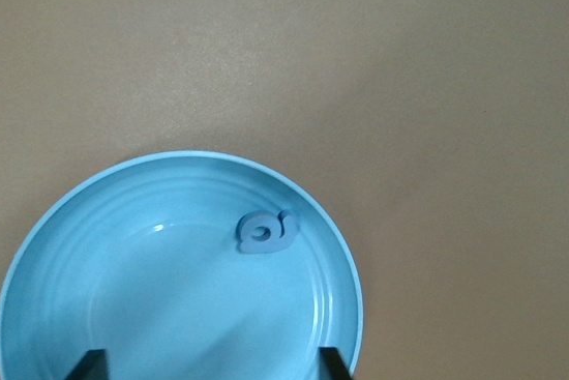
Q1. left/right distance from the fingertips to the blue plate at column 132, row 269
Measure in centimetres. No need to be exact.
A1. Maybe 5 cm left.

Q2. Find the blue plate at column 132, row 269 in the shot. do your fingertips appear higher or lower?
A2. In the shot, the fingertips appear lower than the blue plate at column 132, row 269.

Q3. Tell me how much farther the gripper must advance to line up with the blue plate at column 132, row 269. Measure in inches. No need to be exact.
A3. 3 in from the fingertips.

